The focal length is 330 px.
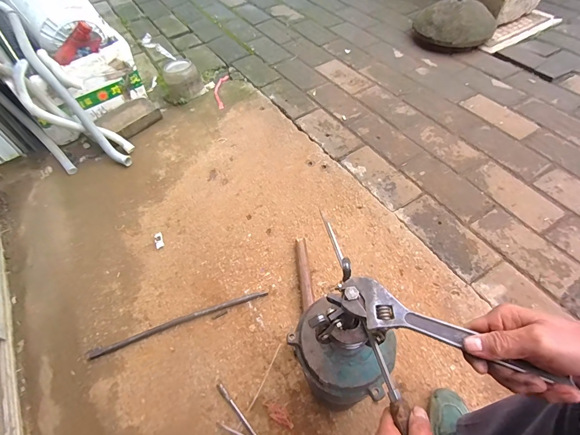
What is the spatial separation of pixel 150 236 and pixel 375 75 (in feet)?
4.061

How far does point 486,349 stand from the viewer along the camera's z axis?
317mm

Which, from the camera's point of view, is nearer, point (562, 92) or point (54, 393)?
point (54, 393)

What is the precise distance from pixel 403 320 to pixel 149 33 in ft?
7.496

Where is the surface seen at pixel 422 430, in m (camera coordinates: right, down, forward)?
(0.149, 0.239, 0.368)

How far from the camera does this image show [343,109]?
4.615ft

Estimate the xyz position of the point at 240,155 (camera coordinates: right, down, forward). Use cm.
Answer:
(-19.2, -24.2, 127.8)

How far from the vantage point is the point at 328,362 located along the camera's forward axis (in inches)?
20.01

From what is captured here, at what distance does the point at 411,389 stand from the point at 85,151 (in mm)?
1444

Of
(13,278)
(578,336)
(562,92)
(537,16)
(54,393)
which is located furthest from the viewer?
(537,16)

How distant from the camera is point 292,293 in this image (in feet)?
3.027

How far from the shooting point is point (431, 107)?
54.01 inches

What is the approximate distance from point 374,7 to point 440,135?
124.9 cm

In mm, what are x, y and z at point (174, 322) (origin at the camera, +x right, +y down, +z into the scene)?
(-319, 289, 900)

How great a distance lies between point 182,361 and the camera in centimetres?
83.8

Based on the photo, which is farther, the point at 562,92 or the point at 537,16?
the point at 537,16

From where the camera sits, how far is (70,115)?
49.17 inches

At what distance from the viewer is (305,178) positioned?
3.862 ft

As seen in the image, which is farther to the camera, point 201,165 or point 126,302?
point 201,165

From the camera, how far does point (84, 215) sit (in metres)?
1.145

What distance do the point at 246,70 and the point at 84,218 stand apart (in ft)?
3.461

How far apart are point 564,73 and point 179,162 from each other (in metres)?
1.754

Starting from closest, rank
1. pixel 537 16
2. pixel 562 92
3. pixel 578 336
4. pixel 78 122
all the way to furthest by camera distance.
pixel 578 336 < pixel 78 122 < pixel 562 92 < pixel 537 16
